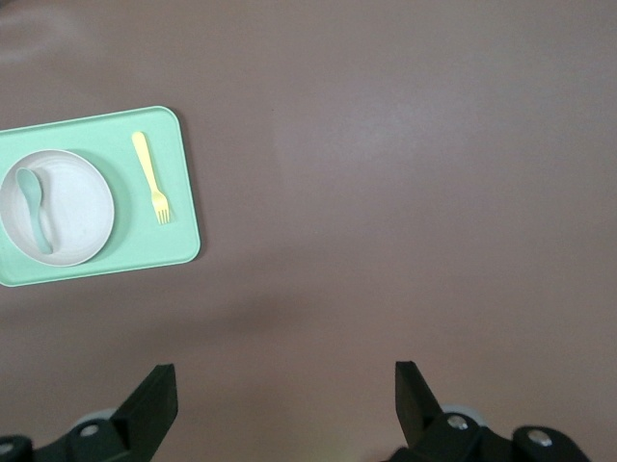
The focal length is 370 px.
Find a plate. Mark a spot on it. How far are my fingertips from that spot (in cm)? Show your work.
Where the fingertips would meet: at (286, 368), depth ≈ 16.4 cm
Plate: at (77, 207), depth ≈ 63.8 cm
Forward = object depth - fingertip depth = 63.8 - 16.4 = 47.4 cm
Right of the fingertips ≈ -39.2 cm
Down from the fingertips ≈ -10.3 cm
Straight-line distance = sqrt(forward^2 + right^2 + down^2) = sqrt(47.4^2 + (-39.2)^2 + (-10.3)^2) = 62.4 cm
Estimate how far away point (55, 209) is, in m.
0.640
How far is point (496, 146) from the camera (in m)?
0.604
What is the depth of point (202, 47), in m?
0.603
